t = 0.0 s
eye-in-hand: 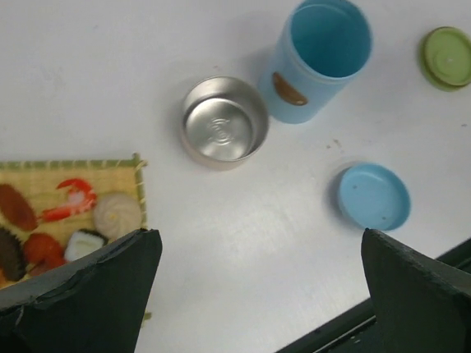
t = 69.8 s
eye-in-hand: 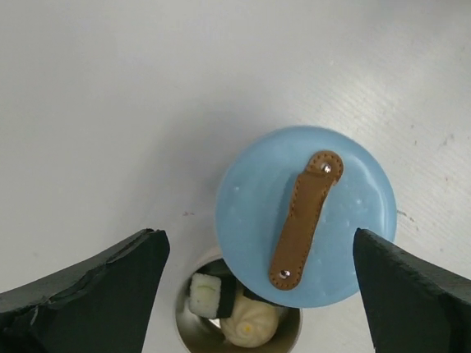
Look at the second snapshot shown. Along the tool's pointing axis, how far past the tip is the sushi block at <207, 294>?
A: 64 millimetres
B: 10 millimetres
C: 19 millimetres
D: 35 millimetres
A

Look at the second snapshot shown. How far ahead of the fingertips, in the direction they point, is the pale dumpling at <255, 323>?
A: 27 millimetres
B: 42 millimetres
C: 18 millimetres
B

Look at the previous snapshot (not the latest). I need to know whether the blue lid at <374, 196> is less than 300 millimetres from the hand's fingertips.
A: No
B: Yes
A

